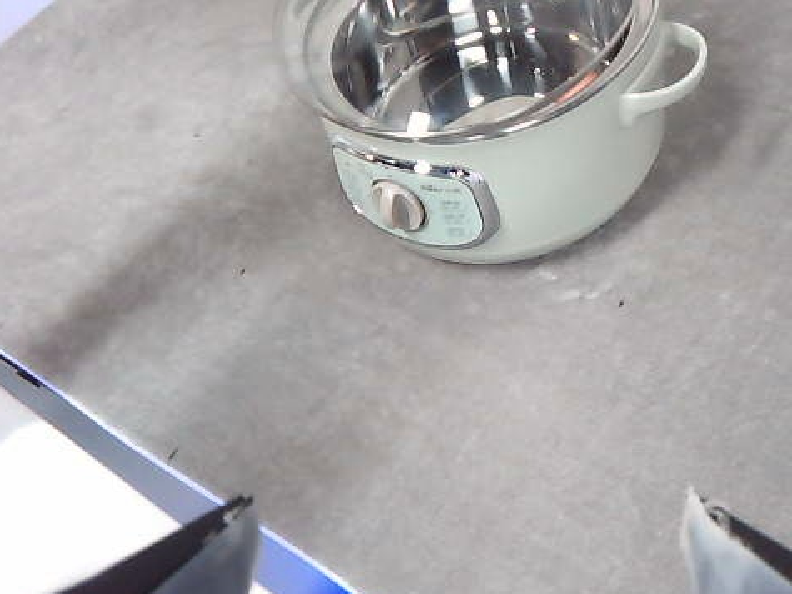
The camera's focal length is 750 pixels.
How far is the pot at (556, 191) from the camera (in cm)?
49.1
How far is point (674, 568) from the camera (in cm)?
42.5
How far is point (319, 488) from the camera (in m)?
0.491
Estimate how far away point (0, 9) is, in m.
0.814
